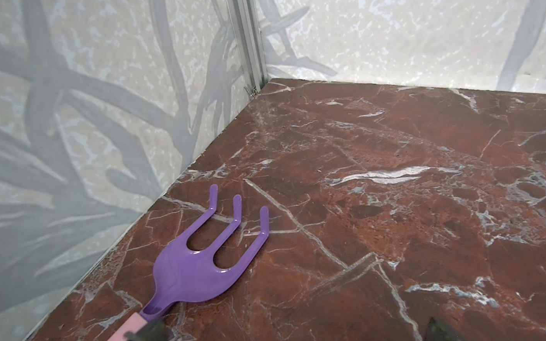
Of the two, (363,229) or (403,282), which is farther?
(363,229)

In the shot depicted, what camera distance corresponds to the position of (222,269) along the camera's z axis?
0.665 ft

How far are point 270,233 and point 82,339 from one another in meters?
0.15

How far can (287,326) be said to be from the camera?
0.553 ft

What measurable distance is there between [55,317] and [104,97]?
0.20m

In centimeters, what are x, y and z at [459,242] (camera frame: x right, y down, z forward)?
(14.3, 5.2, 18.5)

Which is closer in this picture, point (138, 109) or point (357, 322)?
point (357, 322)

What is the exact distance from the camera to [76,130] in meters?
0.28

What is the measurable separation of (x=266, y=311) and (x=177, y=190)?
166 mm

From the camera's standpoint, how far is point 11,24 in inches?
8.98

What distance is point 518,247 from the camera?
17.4cm

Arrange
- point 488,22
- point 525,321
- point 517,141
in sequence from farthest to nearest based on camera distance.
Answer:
point 488,22, point 517,141, point 525,321

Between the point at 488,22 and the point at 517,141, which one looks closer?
the point at 517,141

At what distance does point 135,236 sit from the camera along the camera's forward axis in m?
0.25

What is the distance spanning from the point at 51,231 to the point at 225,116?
279 millimetres

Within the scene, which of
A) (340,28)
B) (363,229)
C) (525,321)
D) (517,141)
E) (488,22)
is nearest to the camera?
(525,321)

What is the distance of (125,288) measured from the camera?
0.21 m

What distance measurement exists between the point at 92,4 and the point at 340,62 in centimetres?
32.7

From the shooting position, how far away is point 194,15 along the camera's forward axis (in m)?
0.38

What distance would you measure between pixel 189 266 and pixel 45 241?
15.8 cm

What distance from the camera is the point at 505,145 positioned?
0.25 metres

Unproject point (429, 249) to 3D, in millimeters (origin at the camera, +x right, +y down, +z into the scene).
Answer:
(120, 57, 187)

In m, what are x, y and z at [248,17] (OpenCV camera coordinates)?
(-0.035, -0.225, 0.430)
